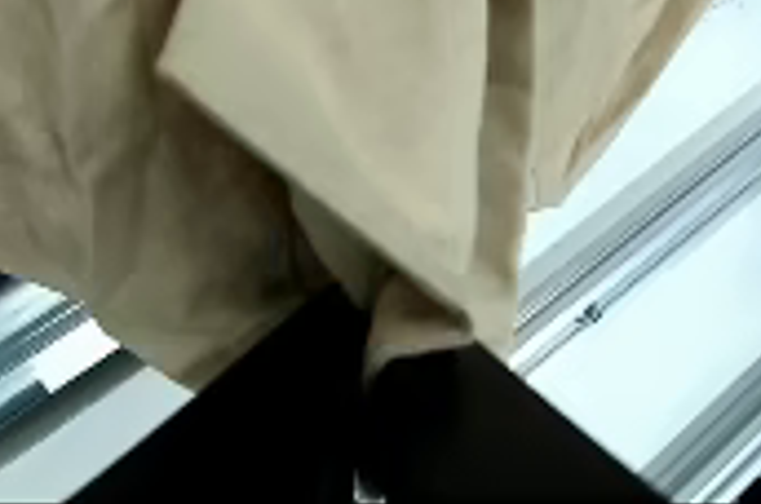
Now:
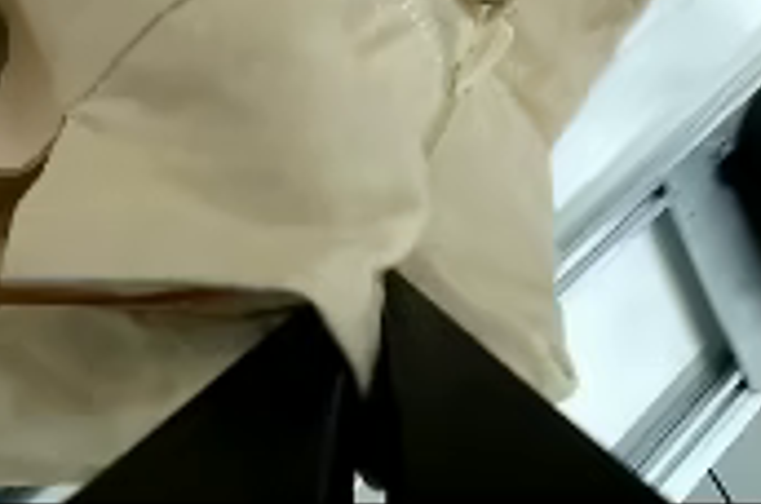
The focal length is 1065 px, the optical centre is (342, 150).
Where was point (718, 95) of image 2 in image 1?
out of view
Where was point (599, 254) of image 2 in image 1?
[740, 196]
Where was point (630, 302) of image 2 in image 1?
[759, 253]
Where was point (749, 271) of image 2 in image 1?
out of view
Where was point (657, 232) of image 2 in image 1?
out of view
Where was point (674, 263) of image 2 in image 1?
out of view
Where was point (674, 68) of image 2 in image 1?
out of view
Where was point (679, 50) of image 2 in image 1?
out of view
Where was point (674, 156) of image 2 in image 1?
out of view
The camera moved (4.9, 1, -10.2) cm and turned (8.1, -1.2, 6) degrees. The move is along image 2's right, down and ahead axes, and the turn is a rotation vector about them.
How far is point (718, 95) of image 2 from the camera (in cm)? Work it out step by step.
Match in image 1: out of view, so can't triangulate
Depth ≈ 57.4 cm
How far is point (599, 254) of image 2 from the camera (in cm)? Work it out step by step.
Match in image 1: (740, 196)
Lens distortion: small
With the camera's turn undone = (740, 196) rotated by (-8.1, 1.2, -6) degrees = (782, 305)
Parallax in x = 782 − 599 = 183 px
Pixels from centre = 782 − 342 = 440 px
Depth = (focal length × move right − pixels from centre × move ahead) ÷ parallax = (1065 × 4.9 − 440 × (-10.2)) ÷ 183 = (5218.5 − (-4488)) ÷ 183 = 9706.5 ÷ 183 = 53.0 cm
